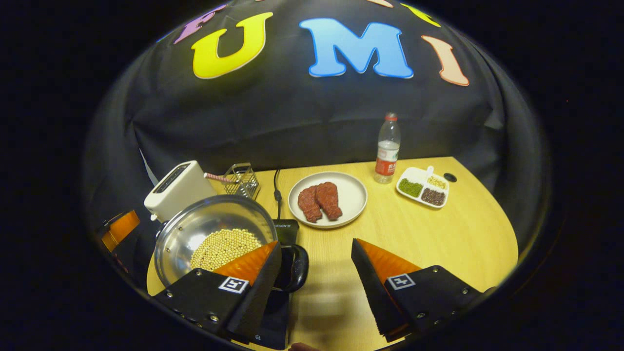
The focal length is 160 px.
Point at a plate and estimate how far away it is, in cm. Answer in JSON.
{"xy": [352, 190], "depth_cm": 43.4}
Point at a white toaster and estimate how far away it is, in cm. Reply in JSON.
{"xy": [183, 188], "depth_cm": 28.6}
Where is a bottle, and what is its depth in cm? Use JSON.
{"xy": [388, 142], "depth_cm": 37.5}
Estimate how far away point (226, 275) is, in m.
0.076
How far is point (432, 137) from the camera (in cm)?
46.0
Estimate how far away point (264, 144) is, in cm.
50.0
